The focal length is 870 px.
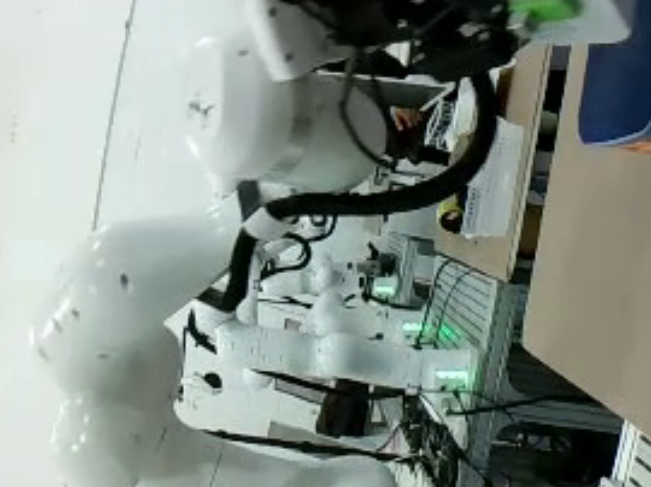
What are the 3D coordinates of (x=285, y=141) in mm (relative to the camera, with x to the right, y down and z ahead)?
(-30, -77, 652)

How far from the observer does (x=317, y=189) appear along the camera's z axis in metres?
0.705

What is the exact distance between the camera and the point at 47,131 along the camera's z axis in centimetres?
415.8

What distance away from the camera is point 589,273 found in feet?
3.145

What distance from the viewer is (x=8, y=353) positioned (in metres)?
4.173

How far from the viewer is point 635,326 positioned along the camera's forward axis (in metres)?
0.791

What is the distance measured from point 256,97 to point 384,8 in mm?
123

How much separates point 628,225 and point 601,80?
17.7 centimetres

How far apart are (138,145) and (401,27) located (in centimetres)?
381.9

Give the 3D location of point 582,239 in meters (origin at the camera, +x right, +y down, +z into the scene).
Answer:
(0.305, -0.006, 1.007)

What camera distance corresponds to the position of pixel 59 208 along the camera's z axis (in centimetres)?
418.0

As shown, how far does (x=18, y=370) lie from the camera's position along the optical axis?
13.716 ft

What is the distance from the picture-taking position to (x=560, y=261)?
1080 millimetres

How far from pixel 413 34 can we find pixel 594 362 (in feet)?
1.541

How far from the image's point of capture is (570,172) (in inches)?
43.46

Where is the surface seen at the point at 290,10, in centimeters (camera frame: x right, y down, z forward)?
(-2.4, -15.4, 56.3)
